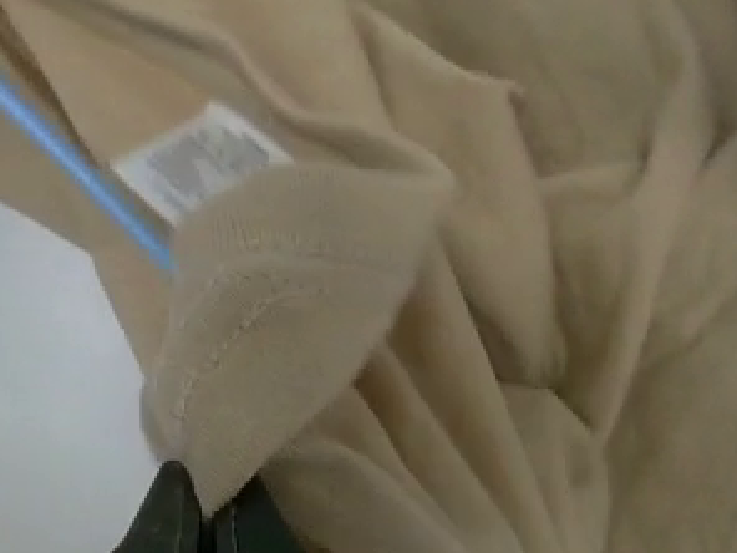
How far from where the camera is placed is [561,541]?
229 mm

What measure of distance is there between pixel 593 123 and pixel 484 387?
0.079 meters

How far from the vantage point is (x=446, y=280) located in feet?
0.734

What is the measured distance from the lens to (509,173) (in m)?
0.247

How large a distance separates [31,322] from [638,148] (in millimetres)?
204

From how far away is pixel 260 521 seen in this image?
0.370 ft

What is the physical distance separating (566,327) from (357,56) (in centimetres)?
8.3

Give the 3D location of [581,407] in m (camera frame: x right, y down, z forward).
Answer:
(0.051, 0.032, 0.246)

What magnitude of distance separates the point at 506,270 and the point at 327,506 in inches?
3.76

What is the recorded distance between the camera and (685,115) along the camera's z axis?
0.796 feet

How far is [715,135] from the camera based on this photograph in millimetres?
246

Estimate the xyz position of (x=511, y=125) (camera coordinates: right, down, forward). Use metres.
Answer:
(0.034, -0.037, 0.252)

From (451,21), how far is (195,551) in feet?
0.666

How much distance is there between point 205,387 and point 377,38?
0.468 feet

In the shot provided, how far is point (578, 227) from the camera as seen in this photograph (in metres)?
0.244

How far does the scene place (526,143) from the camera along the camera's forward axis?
268 millimetres

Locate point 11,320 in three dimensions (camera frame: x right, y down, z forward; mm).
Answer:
(-126, 15, 334)

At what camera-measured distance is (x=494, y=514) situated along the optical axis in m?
0.211
